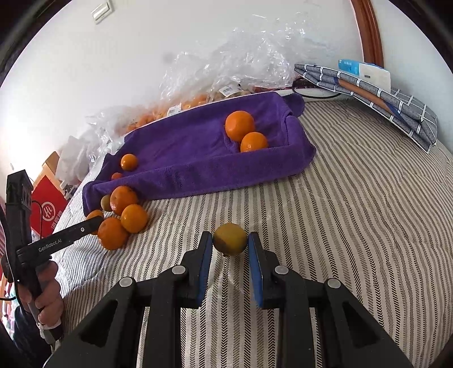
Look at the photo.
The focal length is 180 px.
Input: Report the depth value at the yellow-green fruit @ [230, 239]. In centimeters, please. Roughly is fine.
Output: about 11 cm
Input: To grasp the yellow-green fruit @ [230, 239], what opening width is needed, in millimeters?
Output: about 24 mm
